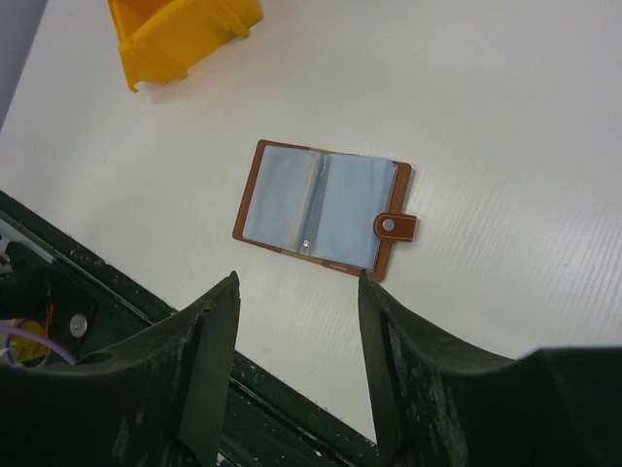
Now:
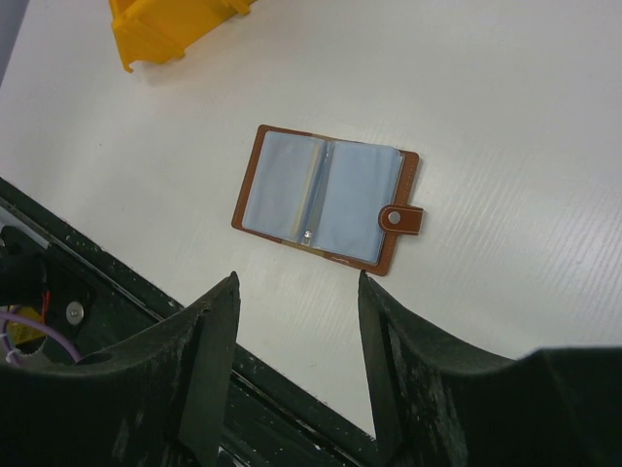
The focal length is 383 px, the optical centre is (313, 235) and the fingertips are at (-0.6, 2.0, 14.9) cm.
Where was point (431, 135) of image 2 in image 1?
[424, 147]
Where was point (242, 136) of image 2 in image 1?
[242, 152]
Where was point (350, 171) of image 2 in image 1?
[346, 182]
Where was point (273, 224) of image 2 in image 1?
[273, 234]
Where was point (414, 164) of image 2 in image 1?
[407, 174]
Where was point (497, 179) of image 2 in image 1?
[486, 187]
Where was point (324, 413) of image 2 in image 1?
[324, 420]
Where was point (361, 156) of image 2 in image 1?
[356, 167]
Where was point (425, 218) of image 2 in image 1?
[418, 226]
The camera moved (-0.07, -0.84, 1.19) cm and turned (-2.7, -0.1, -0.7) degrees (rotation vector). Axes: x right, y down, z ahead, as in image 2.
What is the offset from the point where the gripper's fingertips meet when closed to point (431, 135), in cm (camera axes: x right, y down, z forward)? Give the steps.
Same point in image 1: (424, 147)
Lens distortion: small
With the camera's turn undone = (424, 147) rotated by (2.7, 0.1, 0.7) degrees = (427, 129)
Disparity in y = 129 − 135 = -6 px, too small to triangulate
Depth by eye ≈ 30.9 cm
Right of the camera = (x − centre x) × depth / focal length = (431 − 313) × 30.9 / 383 = 9.5 cm
Down from the camera = (y − centre y) × depth / focal length = (135 − 235) × 30.9 / 383 = -8.1 cm
From the fingertips = (right, down, depth) − fingertips = (9.5, -8.1, 30.9) − (-0.6, 2.0, 14.9) = (10.1, -10.1, 16.0) cm
Between the fingers? no
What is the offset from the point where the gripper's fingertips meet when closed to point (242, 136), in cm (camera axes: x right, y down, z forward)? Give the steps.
Same point in image 1: (242, 152)
Lens distortion: small
With the camera's turn undone = (242, 152) rotated by (2.7, 0.1, 0.7) degrees = (243, 132)
Disparity in y = 132 − 136 = -4 px, too small to triangulate
Depth by eye ≈ 38.1 cm
Right of the camera = (x − centre x) × depth / focal length = (242 − 313) × 38.1 / 383 = -7.1 cm
Down from the camera = (y − centre y) × depth / focal length = (136 − 235) × 38.1 / 383 = -9.8 cm
From the fingertips = (right, down, depth) − fingertips = (-7.1, -9.8, 38.1) − (-0.6, 2.0, 14.9) = (-6.5, -11.8, 23.2) cm
Between the fingers? no
